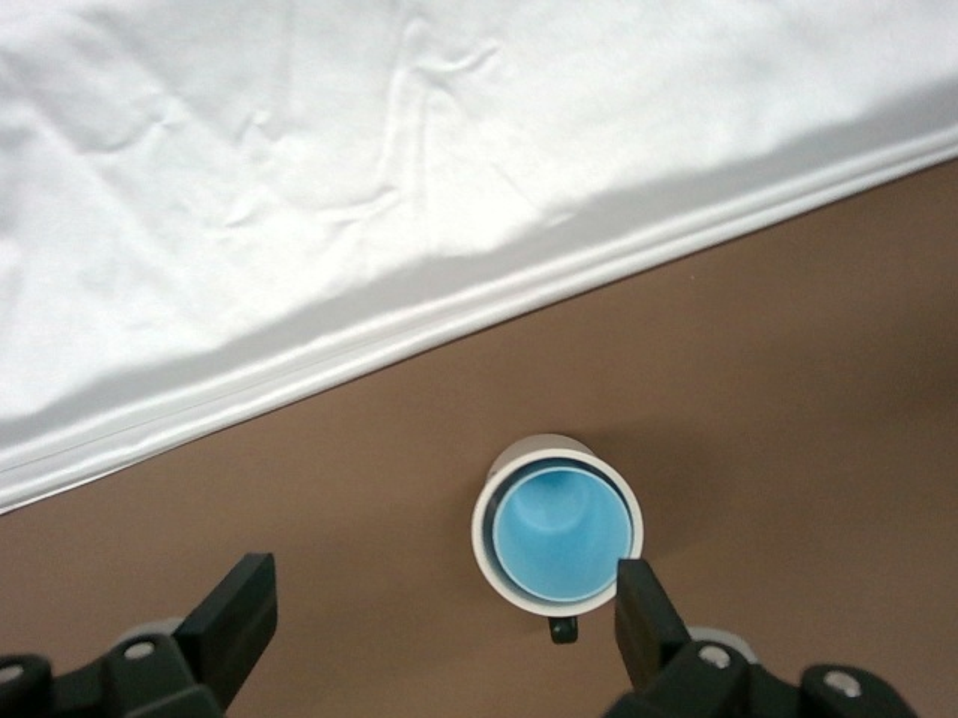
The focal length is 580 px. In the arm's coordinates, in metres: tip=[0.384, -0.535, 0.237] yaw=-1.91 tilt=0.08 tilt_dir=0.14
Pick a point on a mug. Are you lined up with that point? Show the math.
Mug: at (487, 549)
Spot straight below the gripper: (483, 450)
Offset right in the image ≈ 0.005 m
Offset up in the image ≈ -0.043 m
Image right, in the arm's axes = (cos(yaw), sin(yaw)) = (cos(-1.91), sin(-1.91)) = (-0.333, -0.943)
Image up, in the arm's axes = (-sin(yaw), cos(yaw)) = (0.943, -0.333)
Move = offset right × image right + offset up × image up = 0.005 × (-0.333, -0.943) + (-0.043) × (0.943, -0.333) = (-0.042, 0.010) m
Target = tip + move = (0.384, -0.535) + (-0.042, 0.010) = (0.342, -0.525) m
Distance to move = √((-0.042)² + 0.010²) = 0.043 m
Lined up (within 0.02 m)? 0.043 ≥ 0.02, so no
